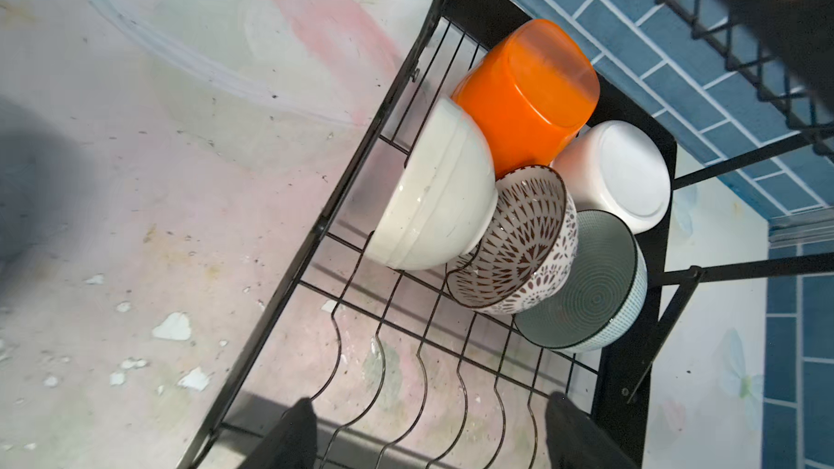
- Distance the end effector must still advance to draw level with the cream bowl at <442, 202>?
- 10.2 cm
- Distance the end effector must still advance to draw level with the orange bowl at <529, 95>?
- 18.4 cm
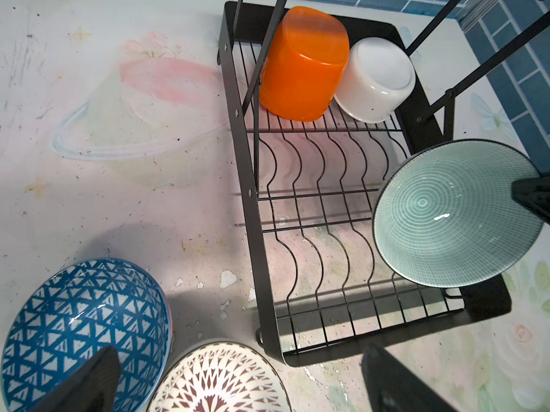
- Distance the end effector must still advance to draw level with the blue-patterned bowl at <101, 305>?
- 10.6 cm
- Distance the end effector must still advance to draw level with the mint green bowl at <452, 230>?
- 12.8 cm
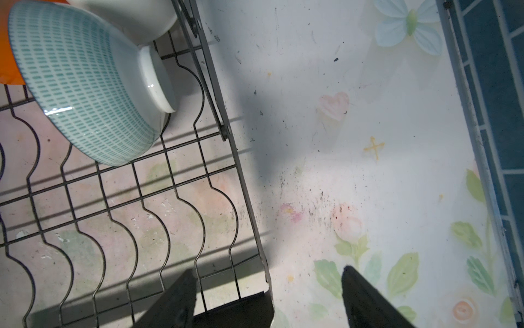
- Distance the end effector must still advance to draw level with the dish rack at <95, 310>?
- 5.3 cm
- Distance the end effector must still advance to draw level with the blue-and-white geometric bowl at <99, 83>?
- 6.8 cm
